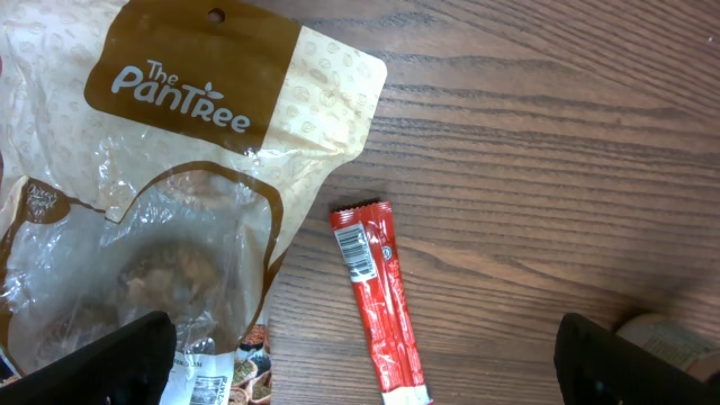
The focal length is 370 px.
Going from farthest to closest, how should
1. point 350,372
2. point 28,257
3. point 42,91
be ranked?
point 350,372, point 28,257, point 42,91

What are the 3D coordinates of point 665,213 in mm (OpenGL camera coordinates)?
(214, -7, -255)

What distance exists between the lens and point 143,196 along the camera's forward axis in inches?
6.27

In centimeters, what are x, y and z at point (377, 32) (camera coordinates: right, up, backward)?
(0.8, 8.6, -18.3)

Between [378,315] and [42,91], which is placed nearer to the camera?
[42,91]

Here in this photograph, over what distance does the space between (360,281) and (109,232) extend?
0.408 ft

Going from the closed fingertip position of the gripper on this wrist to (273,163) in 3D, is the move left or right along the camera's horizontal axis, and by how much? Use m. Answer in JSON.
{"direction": "left", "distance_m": 0.037}

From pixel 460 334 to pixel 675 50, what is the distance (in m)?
0.22

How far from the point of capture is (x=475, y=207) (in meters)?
0.22

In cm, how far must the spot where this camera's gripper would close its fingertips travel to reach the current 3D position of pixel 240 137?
9.8

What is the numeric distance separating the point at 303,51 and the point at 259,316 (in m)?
0.13

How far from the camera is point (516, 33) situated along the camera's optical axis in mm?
198

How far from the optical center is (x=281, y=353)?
0.22 m

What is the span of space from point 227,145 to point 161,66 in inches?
1.59

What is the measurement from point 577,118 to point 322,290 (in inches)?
7.28

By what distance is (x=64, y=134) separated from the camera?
14.4cm

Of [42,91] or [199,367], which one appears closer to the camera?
[42,91]

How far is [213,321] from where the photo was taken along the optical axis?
0.569 feet

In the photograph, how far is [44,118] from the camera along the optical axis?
0.14 metres

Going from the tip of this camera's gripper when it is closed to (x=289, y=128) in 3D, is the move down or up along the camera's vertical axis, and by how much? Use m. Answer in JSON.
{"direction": "up", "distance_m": 0.066}

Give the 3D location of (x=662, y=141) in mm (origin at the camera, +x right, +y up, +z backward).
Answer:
(198, 41, -238)

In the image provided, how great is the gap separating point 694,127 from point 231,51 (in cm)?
29.1

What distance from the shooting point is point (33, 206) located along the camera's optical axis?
161 mm

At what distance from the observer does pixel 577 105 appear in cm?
21.8

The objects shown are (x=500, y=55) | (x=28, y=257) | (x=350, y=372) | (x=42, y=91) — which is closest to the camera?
(x=42, y=91)

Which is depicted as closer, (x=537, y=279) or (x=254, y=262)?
(x=254, y=262)

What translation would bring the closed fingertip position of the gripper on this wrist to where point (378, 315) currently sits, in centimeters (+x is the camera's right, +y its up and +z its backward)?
(1.1, -3.2, -11.8)
